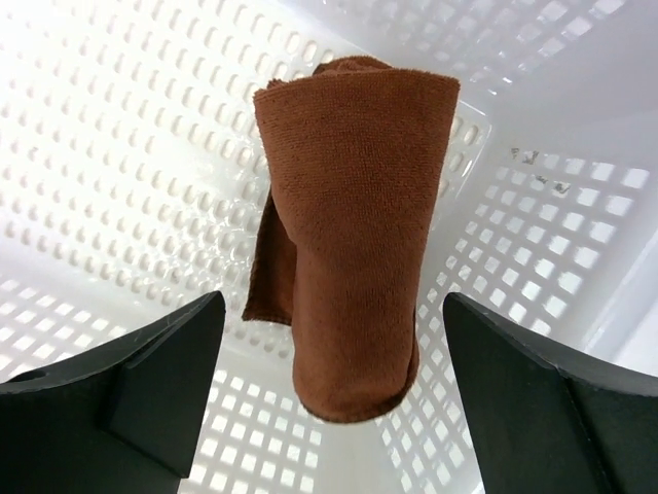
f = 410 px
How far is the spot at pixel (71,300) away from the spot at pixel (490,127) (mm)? 252 mm.
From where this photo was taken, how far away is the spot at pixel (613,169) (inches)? 5.7 in.
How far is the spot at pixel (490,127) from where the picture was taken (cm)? 21.4 cm.
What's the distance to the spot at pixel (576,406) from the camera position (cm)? 6.9 cm.
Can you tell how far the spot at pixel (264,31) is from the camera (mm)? 200 mm.
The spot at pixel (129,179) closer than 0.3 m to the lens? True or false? True.
